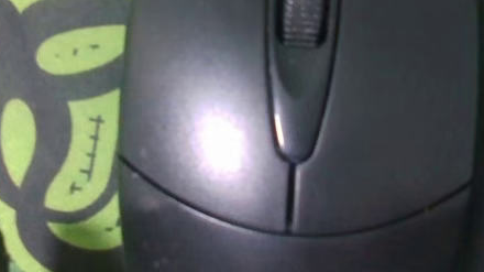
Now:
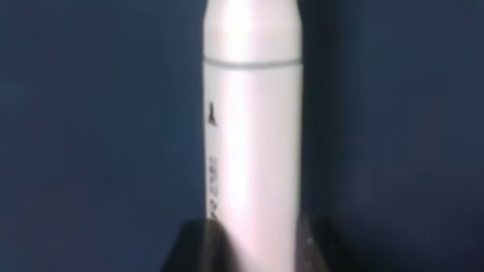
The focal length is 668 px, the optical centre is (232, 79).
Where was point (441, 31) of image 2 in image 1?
out of view
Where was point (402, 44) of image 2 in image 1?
out of view
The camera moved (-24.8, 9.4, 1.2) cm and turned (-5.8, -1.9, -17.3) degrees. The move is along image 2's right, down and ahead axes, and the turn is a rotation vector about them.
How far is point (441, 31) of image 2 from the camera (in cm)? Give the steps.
In image 1: out of view, so can't triangulate
Estimated depth ≈ 17.6 cm
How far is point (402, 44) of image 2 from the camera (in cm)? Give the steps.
In image 1: out of view, so can't triangulate
Estimated depth ≈ 17.6 cm
